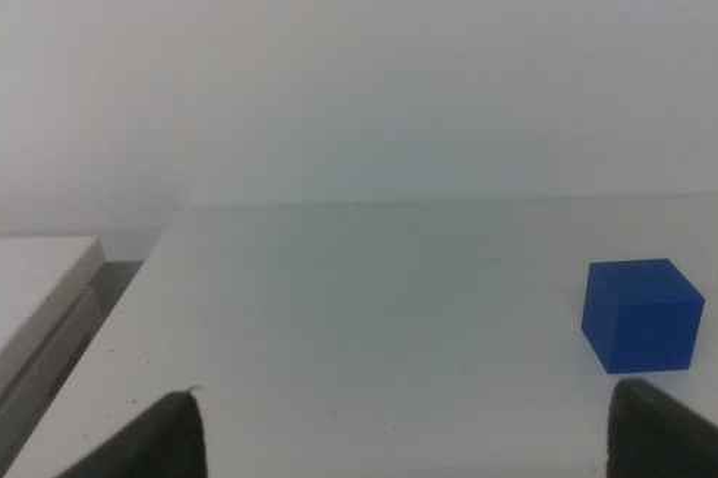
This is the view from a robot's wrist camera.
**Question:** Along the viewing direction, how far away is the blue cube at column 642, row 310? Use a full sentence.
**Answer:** Looking through the camera, the blue cube at column 642, row 310 is about 0.380 meters away.

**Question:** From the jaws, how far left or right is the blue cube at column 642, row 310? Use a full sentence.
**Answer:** Laterally, the blue cube at column 642, row 310 lies away from the gripper tips by 0.144 meters right.

